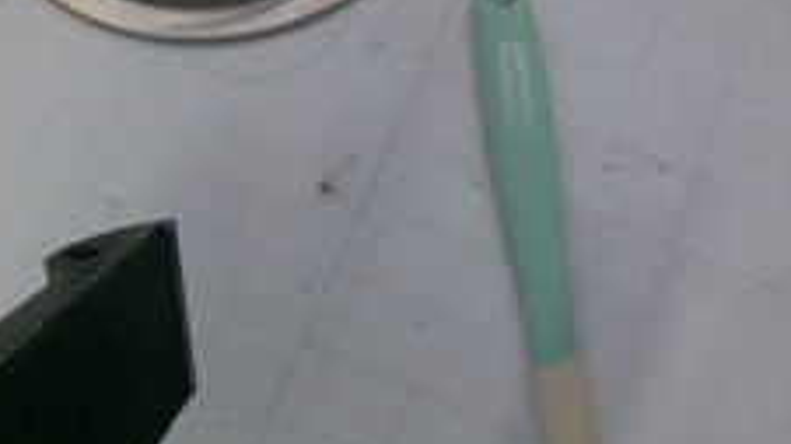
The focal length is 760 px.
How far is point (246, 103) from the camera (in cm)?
20.5
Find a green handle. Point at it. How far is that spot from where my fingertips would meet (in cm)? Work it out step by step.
Where the fingertips would meet: at (541, 259), depth ≈ 11.4 cm
Green handle: at (509, 50), depth ≈ 20.5 cm
Ahead = object depth - fingertip depth = 20.5 - 11.4 = 9.1 cm
Right of the fingertips ≈ -0.1 cm
Down from the fingertips ≈ -5.0 cm
Total distance = √(ahead² + right² + down²) = √(9.1² + (-0.1)² + (-5.0)²) = 10.4 cm
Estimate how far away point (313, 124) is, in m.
0.20
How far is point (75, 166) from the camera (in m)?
0.20
